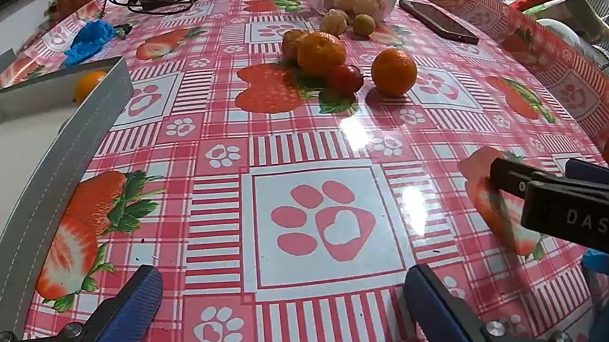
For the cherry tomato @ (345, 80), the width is 0.9 inches.
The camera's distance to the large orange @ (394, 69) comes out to 7.0 inches.
